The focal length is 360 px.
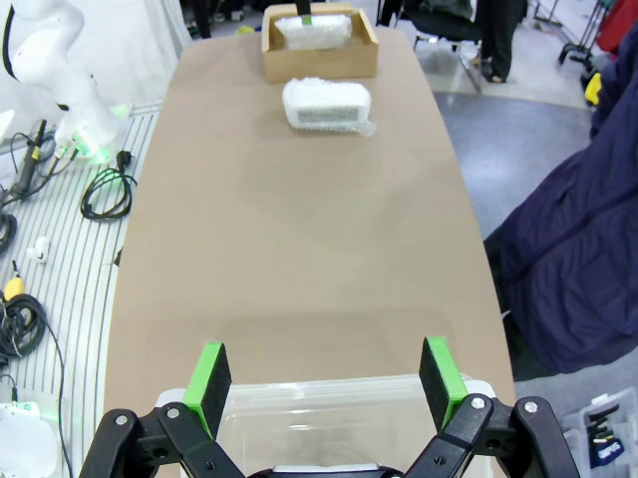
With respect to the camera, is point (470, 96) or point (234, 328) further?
point (470, 96)

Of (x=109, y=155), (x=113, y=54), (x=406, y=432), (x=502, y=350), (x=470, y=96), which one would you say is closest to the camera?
(x=406, y=432)

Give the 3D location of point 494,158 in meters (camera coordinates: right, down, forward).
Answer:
(0.974, -0.490, 1.821)

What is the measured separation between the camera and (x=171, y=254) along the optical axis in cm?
55.1

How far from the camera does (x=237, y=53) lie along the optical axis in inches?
31.85

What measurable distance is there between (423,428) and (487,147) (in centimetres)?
182.6

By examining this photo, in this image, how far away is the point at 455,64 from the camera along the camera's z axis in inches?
88.87

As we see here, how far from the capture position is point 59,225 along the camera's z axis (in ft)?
2.443

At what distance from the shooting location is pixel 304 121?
2.096ft

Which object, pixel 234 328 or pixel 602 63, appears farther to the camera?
pixel 602 63

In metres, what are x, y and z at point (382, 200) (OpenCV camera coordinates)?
(0.103, -0.076, 0.590)

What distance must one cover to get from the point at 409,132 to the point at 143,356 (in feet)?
1.982

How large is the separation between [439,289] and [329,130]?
35.8cm

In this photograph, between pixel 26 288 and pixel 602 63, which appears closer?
pixel 26 288

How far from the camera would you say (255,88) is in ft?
2.412

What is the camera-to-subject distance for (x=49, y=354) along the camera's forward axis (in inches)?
23.49

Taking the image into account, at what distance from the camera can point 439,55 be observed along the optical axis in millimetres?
2308

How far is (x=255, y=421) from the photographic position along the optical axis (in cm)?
44.0

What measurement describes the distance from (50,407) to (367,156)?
798mm

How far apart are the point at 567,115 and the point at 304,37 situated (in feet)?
7.454

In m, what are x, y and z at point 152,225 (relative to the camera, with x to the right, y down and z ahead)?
(-0.287, -0.037, 0.578)

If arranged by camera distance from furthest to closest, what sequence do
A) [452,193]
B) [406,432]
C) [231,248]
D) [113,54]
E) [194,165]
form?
1. [113,54]
2. [194,165]
3. [452,193]
4. [231,248]
5. [406,432]

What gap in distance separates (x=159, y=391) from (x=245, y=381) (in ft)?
0.418
